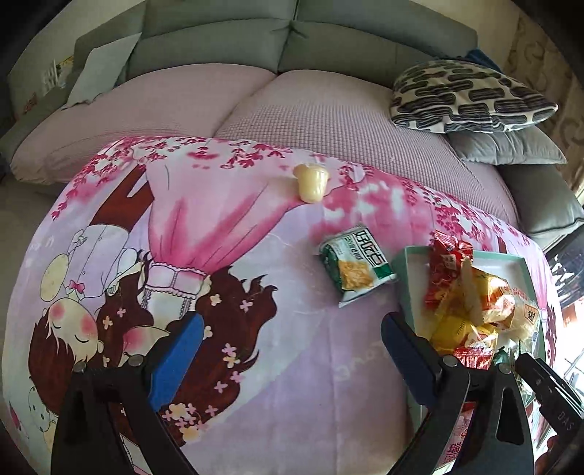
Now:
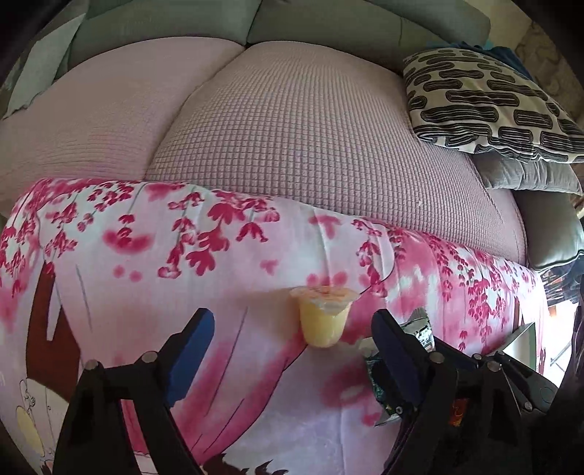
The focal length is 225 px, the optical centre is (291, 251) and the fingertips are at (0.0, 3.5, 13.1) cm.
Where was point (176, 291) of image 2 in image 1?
[229, 173]
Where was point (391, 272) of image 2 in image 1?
[361, 180]
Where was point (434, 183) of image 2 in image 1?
[408, 151]
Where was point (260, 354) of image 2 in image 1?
[272, 201]
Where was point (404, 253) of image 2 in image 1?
[372, 174]
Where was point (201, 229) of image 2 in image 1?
[248, 152]
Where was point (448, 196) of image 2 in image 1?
[421, 158]
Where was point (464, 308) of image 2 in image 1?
[431, 217]
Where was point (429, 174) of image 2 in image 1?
[404, 145]
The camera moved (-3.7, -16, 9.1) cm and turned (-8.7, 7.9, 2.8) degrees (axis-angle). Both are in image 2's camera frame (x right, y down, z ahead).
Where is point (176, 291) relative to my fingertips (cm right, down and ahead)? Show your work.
Match in image 1: (229, 173)
Lens distortion: too large to triangulate
Estimated depth ≈ 14.3 cm
Right of the camera ≈ -8.1 cm
Down from the camera ≈ 2.8 cm
From the fingertips = (right, down, depth) − fingertips = (-8.1, 2.8, 14.3) − (0.0, 3.5, 13.1) = (-8.1, -0.7, 1.2) cm
Between the fingers? no
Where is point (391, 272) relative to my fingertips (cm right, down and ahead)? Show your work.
Match in image 1: (361, 180)
Lens distortion: too large to triangulate
Estimated depth ≈ 18.4 cm
Right of the camera ≈ 8.9 cm
Down from the camera ≈ 1.8 cm
From the fingertips = (right, down, depth) − fingertips = (8.9, 1.8, 18.4) − (0.0, 3.5, 13.1) = (8.9, -1.7, 5.3) cm
Between the fingers? no
